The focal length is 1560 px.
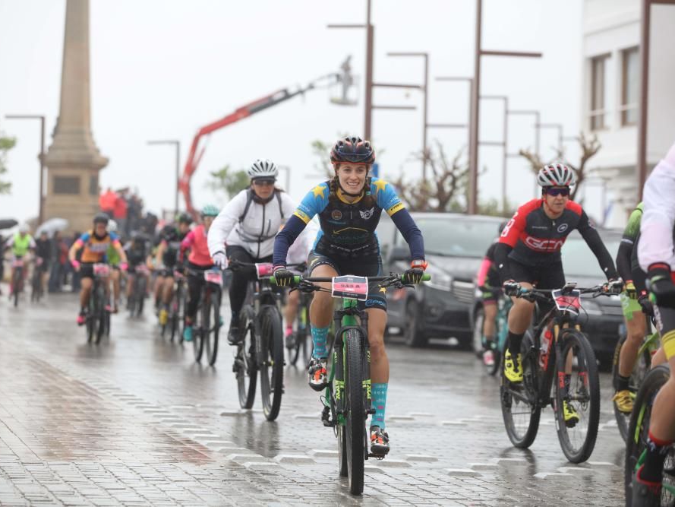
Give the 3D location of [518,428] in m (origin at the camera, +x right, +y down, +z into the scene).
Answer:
(1.28, 1.23, 11.02)

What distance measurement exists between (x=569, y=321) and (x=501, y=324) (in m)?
8.44

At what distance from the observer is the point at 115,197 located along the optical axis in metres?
49.7

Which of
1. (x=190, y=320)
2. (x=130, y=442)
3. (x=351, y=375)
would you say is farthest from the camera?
(x=190, y=320)

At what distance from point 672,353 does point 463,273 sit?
53.7ft

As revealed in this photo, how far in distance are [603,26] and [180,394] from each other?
102 feet

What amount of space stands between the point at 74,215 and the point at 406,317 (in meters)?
33.0

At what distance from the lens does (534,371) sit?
10.9 metres

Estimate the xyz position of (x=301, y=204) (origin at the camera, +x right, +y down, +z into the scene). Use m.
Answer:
(-0.22, -0.29, 9.27)

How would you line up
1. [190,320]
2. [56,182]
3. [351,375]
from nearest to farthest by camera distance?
[351,375] → [190,320] → [56,182]

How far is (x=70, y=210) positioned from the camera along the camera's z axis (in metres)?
54.8

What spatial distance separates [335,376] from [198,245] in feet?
38.1

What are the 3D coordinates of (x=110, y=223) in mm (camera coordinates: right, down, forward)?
(-3319, -444, 22811)

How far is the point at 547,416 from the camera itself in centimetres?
1371

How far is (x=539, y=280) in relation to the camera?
37.5ft

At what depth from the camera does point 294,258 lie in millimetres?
15275

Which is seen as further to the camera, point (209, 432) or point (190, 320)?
point (190, 320)

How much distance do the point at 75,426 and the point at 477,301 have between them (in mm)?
10530

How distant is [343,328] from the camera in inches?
345

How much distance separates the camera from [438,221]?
24.1 metres

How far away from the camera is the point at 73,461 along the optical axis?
9022 mm

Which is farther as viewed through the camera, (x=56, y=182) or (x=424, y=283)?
(x=56, y=182)

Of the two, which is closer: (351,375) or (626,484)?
(626,484)
